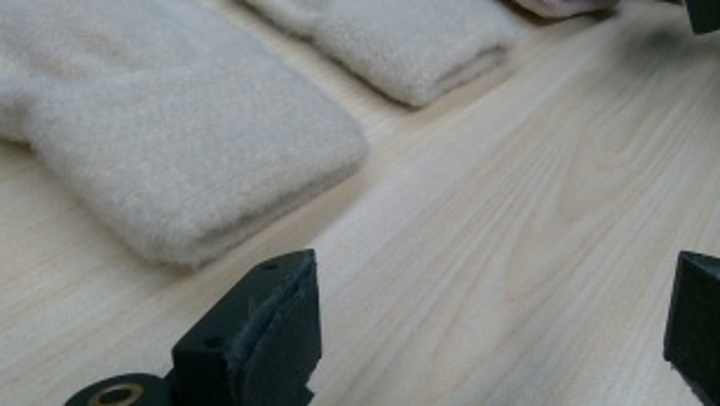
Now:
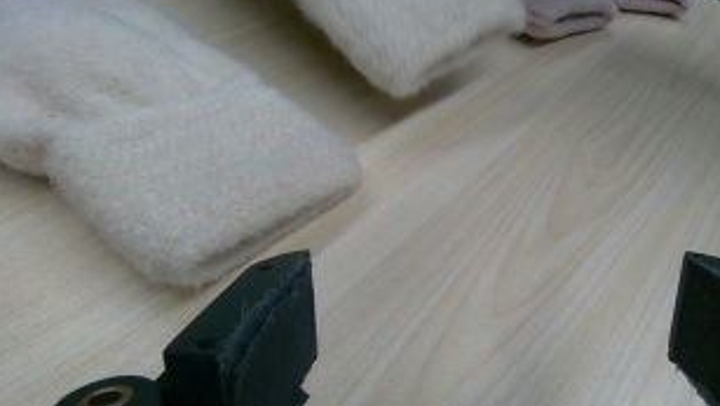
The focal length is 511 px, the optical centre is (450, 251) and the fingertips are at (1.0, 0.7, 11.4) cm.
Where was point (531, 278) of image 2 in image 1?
[543, 261]
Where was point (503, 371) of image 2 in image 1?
[516, 358]
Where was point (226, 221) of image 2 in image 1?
[226, 195]
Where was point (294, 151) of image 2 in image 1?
[297, 123]
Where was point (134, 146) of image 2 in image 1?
[125, 112]
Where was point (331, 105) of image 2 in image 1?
[334, 76]
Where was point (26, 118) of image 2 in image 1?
[5, 77]
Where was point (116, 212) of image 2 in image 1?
[106, 182]
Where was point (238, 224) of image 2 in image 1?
[239, 198]
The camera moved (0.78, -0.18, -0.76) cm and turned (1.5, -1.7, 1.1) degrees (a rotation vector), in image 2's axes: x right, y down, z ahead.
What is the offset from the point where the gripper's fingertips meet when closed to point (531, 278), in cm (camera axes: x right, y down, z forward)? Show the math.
Match in image 1: (543, 261)
Lens distortion: small
With the camera's turn undone = (543, 261) rotated by (-1.5, 1.7, -1.1) degrees = (559, 273)
Shift in x = 559 - 531 = 28 px
Pixels from centre = 559 - 450 = 109 px
Depth = (focal length * move right - pixels from centre * move ahead) / shift = (511 * 0.78 - 109 * (-0.76)) / 28 = (398.58 - (-82.84)) / 28 = 481.42 / 28 = 17.2 cm
Right of the camera = (x - centre x) * depth / focal length = (531 - 450) * 17.2 / 511 = 2.7 cm
Down from the camera = (y - centre y) * depth / focal length = (278 - 251) * 17.2 / 511 = 0.9 cm
Offset = (right, down, depth) - fingertips = (2.7, 0.9, 17.2) - (1.0, 0.7, 11.4) = (1.7, 0.2, 5.8) cm
Between the fingers? no
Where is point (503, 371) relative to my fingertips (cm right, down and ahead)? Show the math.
Match in image 1: (516, 358)
Lens distortion: small
With the camera's turn undone = (516, 358) rotated by (-1.5, 1.7, -1.1) degrees = (534, 371)
Shift in x = 534 - 503 = 31 px
Pixels from centre = 534 - 450 = 84 px
Depth = (focal length * move right - pixels from centre * move ahead) / shift = (511 * 0.78 - 84 * (-0.76)) / 31 = (398.58 - (-63.84)) / 31 = 462.42 / 31 = 14.9 cm
Right of the camera = (x - centre x) * depth / focal length = (503 - 450) * 14.9 / 511 = 1.5 cm
Down from the camera = (y - centre y) * depth / focal length = (371 - 251) * 14.9 / 511 = 3.5 cm
Offset = (right, down, depth) - fingertips = (1.5, 3.5, 14.9) - (1.0, 0.7, 11.4) = (0.5, 2.8, 3.5) cm
Between the fingers? no
